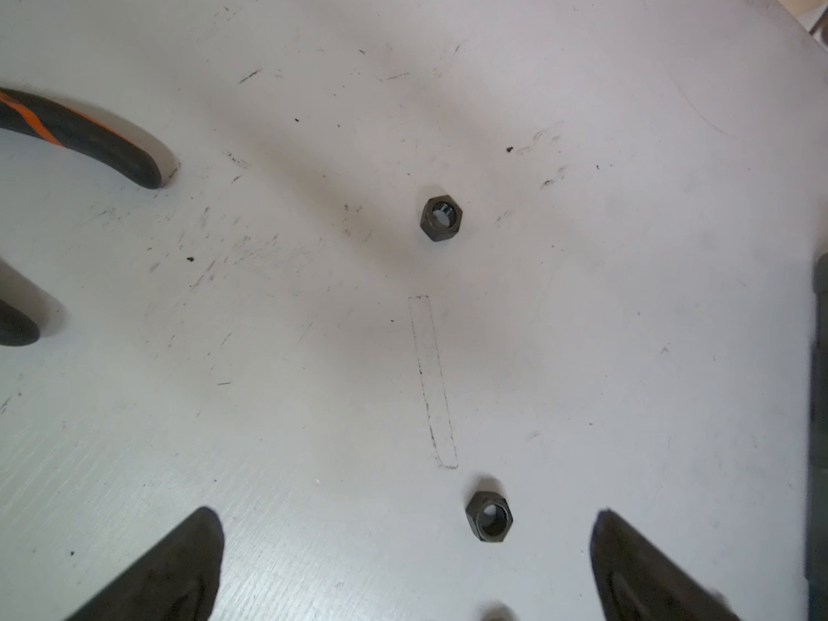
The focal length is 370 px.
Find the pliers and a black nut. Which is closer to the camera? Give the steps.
Pliers: at (9, 325), depth ≈ 15.0 cm
Black nut: at (488, 513), depth ≈ 20.1 cm
Compare the depths: 15.0 < 20.1
Closer to the camera: pliers
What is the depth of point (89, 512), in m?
0.16
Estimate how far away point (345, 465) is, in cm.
18.9
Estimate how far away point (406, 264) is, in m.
0.21
